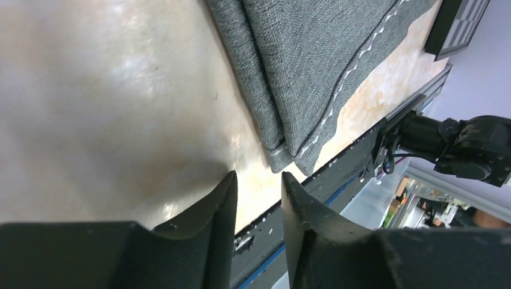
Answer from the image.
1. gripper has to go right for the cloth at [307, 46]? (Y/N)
Y
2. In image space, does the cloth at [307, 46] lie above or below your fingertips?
above
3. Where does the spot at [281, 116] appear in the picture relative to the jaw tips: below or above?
above
